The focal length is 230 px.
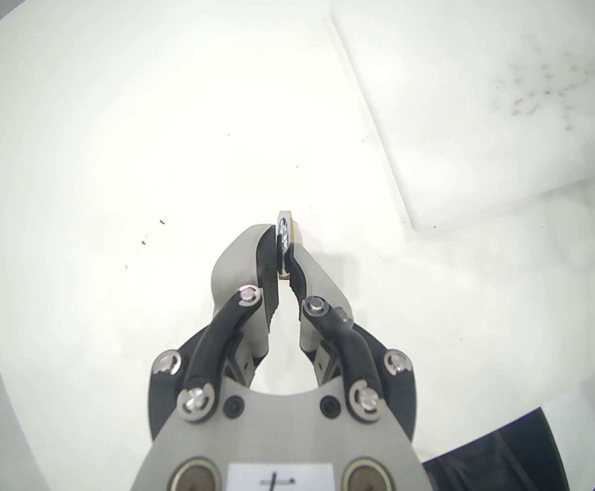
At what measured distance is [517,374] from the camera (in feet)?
0.56

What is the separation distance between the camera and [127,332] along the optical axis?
186 mm

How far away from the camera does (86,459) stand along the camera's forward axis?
184 millimetres

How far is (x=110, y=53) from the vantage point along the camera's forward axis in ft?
0.66

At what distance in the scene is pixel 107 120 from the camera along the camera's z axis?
0.648ft

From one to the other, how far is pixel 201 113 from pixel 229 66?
1.88 inches

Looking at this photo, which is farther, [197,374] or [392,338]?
[392,338]

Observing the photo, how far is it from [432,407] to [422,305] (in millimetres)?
80

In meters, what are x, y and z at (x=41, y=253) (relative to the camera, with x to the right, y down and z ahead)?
(-0.247, 0.007, 0.196)

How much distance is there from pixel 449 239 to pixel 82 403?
350 millimetres

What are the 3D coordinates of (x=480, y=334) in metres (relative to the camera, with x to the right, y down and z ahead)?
(0.140, 0.068, 0.172)

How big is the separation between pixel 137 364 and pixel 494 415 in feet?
0.97

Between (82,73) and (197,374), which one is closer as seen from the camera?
(197,374)

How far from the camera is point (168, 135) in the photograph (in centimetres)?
19.3

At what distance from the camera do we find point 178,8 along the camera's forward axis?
7.81 inches

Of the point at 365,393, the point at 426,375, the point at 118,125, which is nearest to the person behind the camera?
the point at 365,393

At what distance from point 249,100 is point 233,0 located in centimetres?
10.5

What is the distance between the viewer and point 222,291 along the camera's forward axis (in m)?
0.10

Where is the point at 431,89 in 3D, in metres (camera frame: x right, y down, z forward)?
(0.107, -0.125, 0.180)

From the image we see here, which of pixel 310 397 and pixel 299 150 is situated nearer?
pixel 310 397

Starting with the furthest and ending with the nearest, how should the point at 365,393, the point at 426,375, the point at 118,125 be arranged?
the point at 118,125 > the point at 426,375 > the point at 365,393

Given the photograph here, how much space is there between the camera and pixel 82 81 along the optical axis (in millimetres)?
202

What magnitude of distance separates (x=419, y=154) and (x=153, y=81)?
24.0cm
